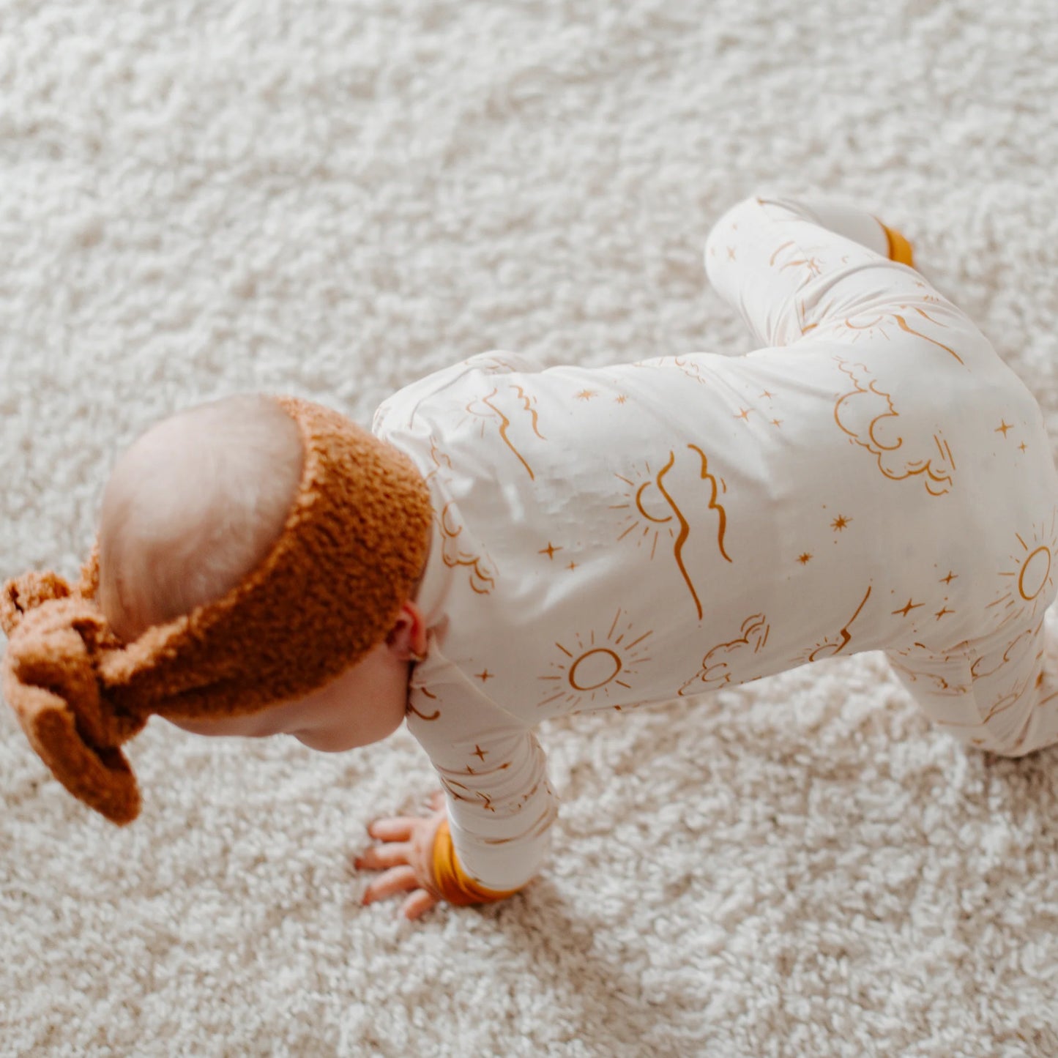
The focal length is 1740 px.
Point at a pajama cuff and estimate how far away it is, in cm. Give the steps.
Location: (457, 876)
Edges: (434, 838), (482, 903)
Apparent size = √((482 - 434)² + (903 - 838)²) = 81 px
Physical size ≈ 4.5 cm
Distance from the camera = focal length × physical size / apparent size = 1740 × 4.5 / 81 = 96.7 cm
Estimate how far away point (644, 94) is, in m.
1.20
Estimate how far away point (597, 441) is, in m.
0.81
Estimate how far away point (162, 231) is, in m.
1.18
